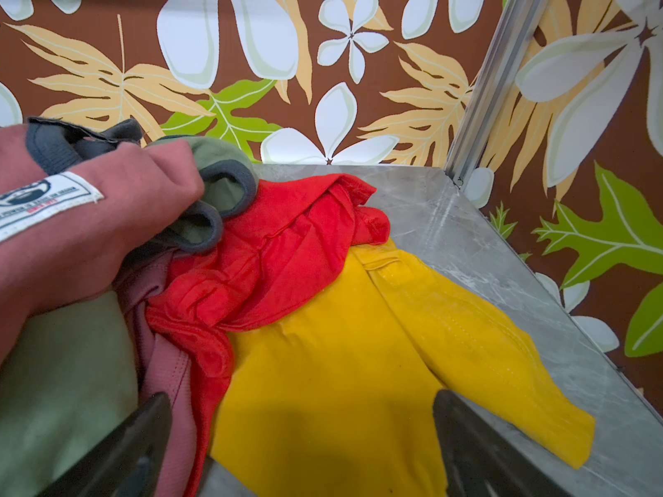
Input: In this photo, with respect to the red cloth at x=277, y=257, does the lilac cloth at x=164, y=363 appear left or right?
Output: Left.
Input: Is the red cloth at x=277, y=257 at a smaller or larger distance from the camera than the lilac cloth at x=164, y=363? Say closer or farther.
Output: Farther.
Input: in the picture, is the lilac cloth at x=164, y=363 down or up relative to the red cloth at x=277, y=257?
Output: Down.
